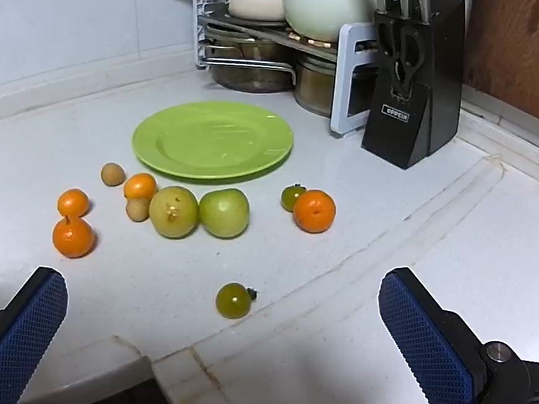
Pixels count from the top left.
**Which way does the yellow-green apple at column 174, row 212 need to move, left or right, to be horizontally centred in the photo?**
Right

**If someone dragged the small green tomato at column 235, row 298 to the empty green plate at column 211, row 140, would that drag bring the object closer to the camera or farther from it?**
Farther

**Judging by depth from the camera, is the empty green plate at column 211, row 140 farther or closer than the yellow-green apple at column 174, row 212?**
Farther

